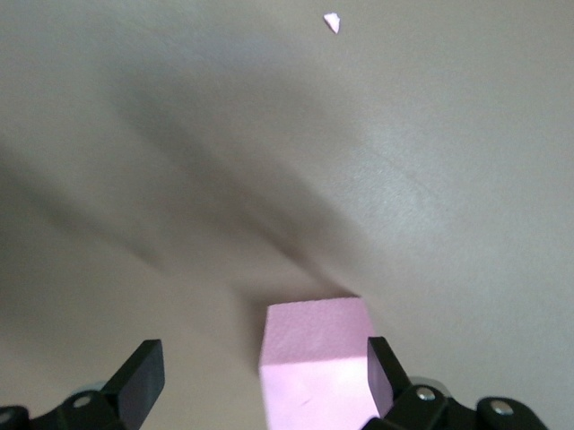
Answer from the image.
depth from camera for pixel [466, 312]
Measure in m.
~0.218 m.
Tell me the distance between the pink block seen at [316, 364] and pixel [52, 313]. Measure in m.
~0.187 m.
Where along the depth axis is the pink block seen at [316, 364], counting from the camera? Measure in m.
~0.167 m.
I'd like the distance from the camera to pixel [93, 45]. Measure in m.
~0.192 m.
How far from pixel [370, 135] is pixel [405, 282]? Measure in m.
~0.093 m.
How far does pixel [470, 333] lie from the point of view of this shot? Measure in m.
~0.222 m.
